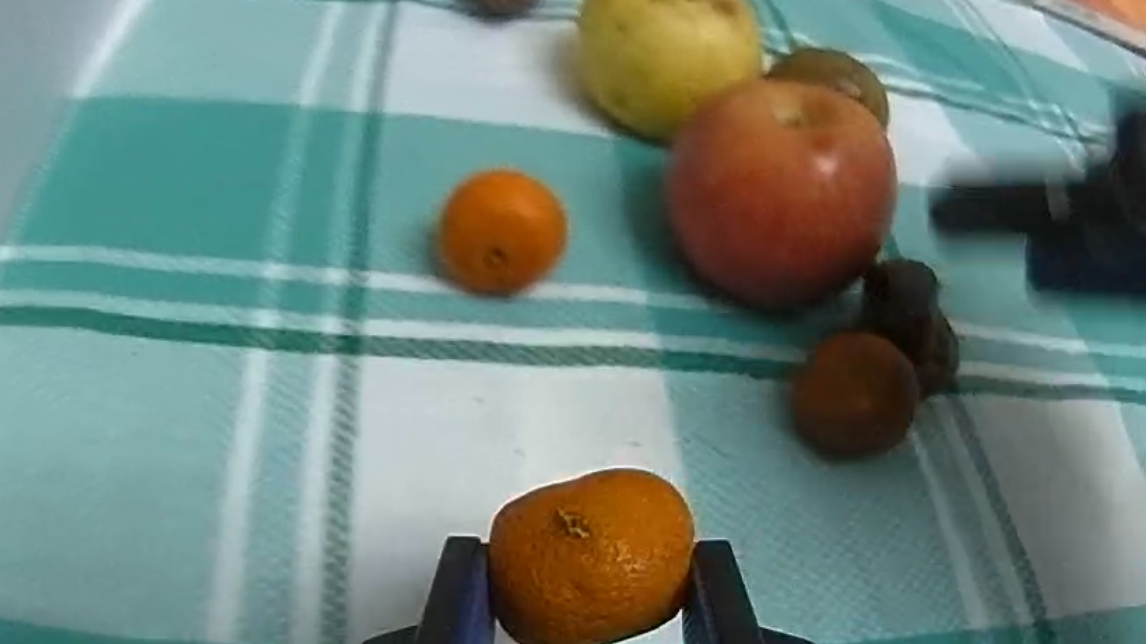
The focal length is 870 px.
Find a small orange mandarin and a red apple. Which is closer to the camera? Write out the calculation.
Small orange mandarin: at (589, 559), depth ≈ 11.1 cm
Red apple: at (781, 192), depth ≈ 21.5 cm
Depths: 11.1 < 21.5
Closer to the camera: small orange mandarin
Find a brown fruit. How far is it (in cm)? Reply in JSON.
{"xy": [853, 393], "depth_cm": 20.4}
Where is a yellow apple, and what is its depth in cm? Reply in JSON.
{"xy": [668, 41], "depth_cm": 26.2}
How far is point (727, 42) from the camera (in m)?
0.265
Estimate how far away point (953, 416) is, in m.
0.238
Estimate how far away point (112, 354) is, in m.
0.188
